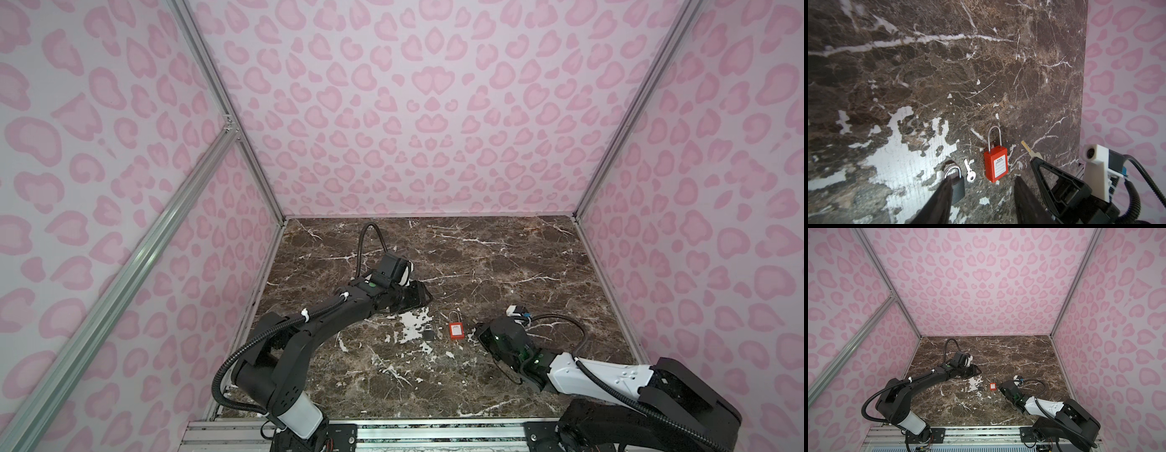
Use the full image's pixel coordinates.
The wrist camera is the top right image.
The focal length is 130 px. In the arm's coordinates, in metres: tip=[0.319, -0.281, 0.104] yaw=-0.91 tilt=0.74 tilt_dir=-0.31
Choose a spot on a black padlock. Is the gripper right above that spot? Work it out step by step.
Black padlock: at (958, 187)
Spot straight below the gripper: (937, 148)
Offset right in the picture ≈ 0.025 m
Offset up in the picture ≈ -0.056 m
Picture right, in the arm's axes = (cos(yaw), sin(yaw)) = (cos(-0.91), sin(-0.91)) = (0.614, -0.790)
Picture up, in the arm's axes = (-sin(yaw), cos(yaw)) = (0.790, 0.614)
Move = offset right · picture right + offset up · picture up = 0.025 · (0.614, -0.790) + (-0.056) · (0.790, 0.614) = (-0.029, -0.054) m
Goal = tip + move = (0.319, -0.281) + (-0.029, -0.054) = (0.290, -0.335) m
Length of the move = √((-0.029)² + (-0.054)²) = 0.061 m
Lined up (within 0.02 m)? 0.061 ≥ 0.02, so no
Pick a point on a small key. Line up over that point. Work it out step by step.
Small key: at (970, 173)
Spot straight below the gripper: (937, 148)
Offset right in the picture ≈ 0.050 m
Offset up in the picture ≈ -0.049 m
Picture right, in the arm's axes = (cos(yaw), sin(yaw)) = (cos(-0.91), sin(-0.91)) = (0.614, -0.790)
Picture up, in the arm's axes = (-sin(yaw), cos(yaw)) = (0.790, 0.614)
Move = offset right · picture right + offset up · picture up = 0.050 · (0.614, -0.790) + (-0.049) · (0.790, 0.614) = (-0.008, -0.070) m
Goal = tip + move = (0.319, -0.281) + (-0.008, -0.070) = (0.311, -0.351) m
Length of the move = √((-0.008)² + (-0.070)²) = 0.070 m
Lined up already (within 0.02 m)? 0.070 ≥ 0.02, so no
